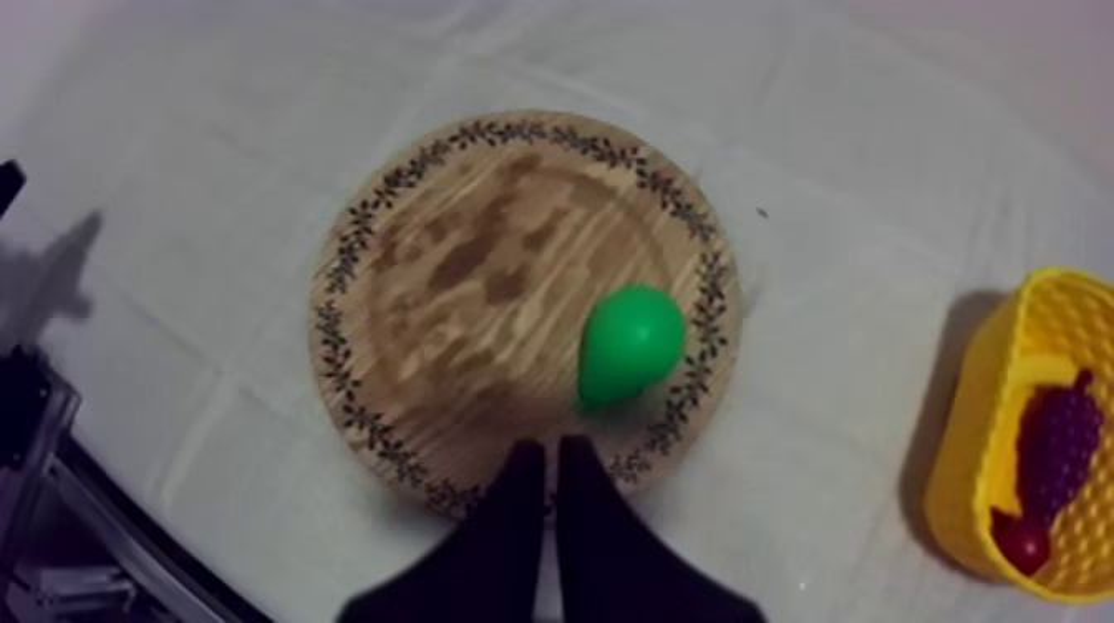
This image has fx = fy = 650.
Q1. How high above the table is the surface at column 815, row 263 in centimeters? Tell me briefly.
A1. The surface at column 815, row 263 is 0.0 cm above the table.

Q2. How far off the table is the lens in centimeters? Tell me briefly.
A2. The camera is 42.7 cm above the table.

